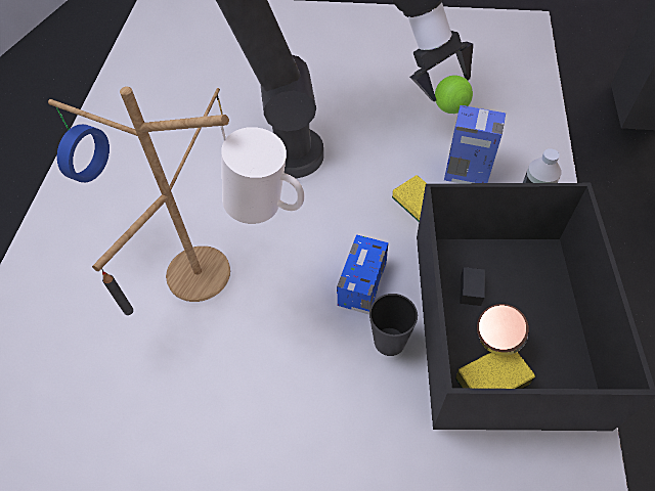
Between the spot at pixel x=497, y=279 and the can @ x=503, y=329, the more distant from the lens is the spot at pixel x=497, y=279.
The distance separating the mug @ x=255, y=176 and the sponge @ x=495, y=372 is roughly 55cm.
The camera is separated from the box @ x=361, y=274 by 108cm.
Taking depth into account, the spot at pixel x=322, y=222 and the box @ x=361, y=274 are 21cm apart.
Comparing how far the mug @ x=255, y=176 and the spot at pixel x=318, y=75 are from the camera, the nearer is the mug @ x=255, y=176.
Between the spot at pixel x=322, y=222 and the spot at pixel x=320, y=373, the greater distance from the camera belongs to the spot at pixel x=322, y=222.
